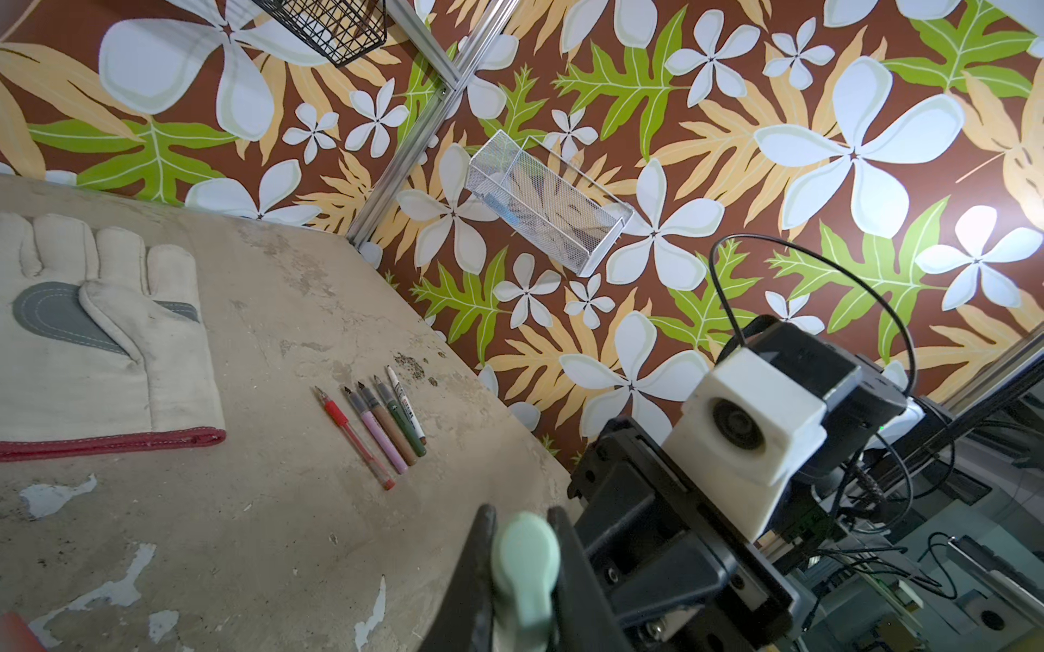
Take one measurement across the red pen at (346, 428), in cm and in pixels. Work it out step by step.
True size ≈ 13.7 cm
Opposite edges: (315, 386), (391, 487)
Size in pixels = √((391 - 315)² + (487 - 386)²) = 126 px
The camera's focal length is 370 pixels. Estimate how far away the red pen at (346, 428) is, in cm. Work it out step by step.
Distance from the camera = focal length × true size / size in pixels = 370 × 13.7 / 126 = 40.2 cm
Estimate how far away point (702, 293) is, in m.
0.658
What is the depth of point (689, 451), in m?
0.164
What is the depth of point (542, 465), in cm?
64.0
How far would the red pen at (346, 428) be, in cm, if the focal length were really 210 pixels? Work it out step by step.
Distance from the camera = focal length × true size / size in pixels = 210 × 13.7 / 126 = 22.8 cm
